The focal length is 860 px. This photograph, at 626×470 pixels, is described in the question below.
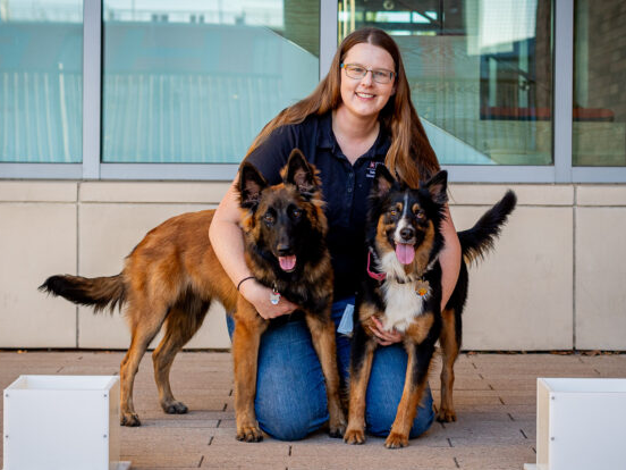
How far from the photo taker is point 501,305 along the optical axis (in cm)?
573

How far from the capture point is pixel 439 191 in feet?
11.6

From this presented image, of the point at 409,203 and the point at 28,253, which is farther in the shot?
the point at 28,253

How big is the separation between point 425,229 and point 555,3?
3104 mm

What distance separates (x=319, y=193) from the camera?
364cm

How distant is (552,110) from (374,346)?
9.93ft

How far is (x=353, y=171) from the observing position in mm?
3830

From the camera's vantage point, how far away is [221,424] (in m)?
3.90

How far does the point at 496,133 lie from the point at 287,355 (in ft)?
9.65

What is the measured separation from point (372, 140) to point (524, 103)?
249cm

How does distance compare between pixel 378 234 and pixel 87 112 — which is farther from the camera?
pixel 87 112

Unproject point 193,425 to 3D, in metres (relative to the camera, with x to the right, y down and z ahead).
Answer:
(-0.54, 0.86, 3.88)

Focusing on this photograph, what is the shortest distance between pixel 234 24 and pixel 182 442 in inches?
134

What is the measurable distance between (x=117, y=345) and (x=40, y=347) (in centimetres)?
51

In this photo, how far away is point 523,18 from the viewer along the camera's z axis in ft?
19.7

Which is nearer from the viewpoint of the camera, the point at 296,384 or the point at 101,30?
the point at 296,384

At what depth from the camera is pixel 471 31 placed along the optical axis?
604 cm

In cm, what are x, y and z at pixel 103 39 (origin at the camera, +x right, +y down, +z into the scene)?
(-145, -135, 599)

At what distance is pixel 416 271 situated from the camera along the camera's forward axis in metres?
3.57

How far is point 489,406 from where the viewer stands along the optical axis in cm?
424

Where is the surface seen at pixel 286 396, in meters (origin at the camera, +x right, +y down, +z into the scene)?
(-0.11, 0.69, 3.63)
